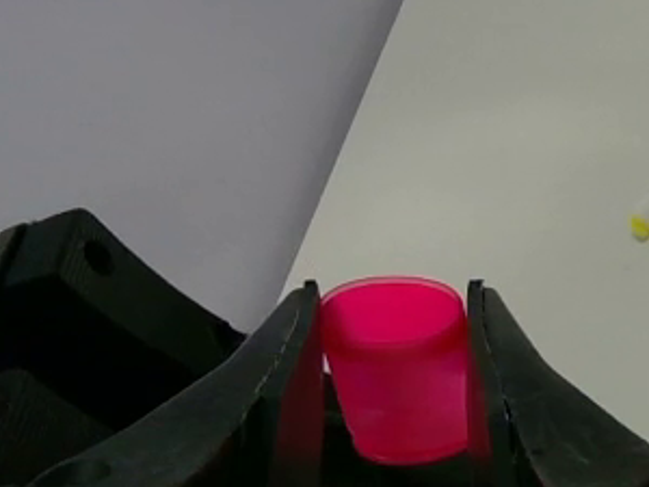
how far away is the spot at pixel (260, 206) from the camera in this shot
I need it in cm.
Answer: In this image, the depth of the spot at pixel (260, 206) is roughly 71.4cm.
Find the depth of the spot at pixel (167, 63). I need it in cm.
Answer: Along the camera's viewing axis, the spot at pixel (167, 63) is 66.9cm out.
Report the point-to-point distance between the spot at pixel (446, 100) and the spot at pixel (167, 63). I need it in cm.
Answer: The estimated distance from the spot at pixel (167, 63) to the spot at pixel (446, 100) is 25.2cm.
Does the spot at pixel (243, 72) lie beyond 90cm of the camera?
Answer: No.
For this image, is the camera closer to the spot at pixel (446, 100) or not, when compared with the spot at pixel (252, 117)?
Answer: Yes.
I'd like the distance from the camera to the spot at pixel (379, 219). I need it in cm.
Answer: The distance between the lens and the spot at pixel (379, 219) is 54.2cm.
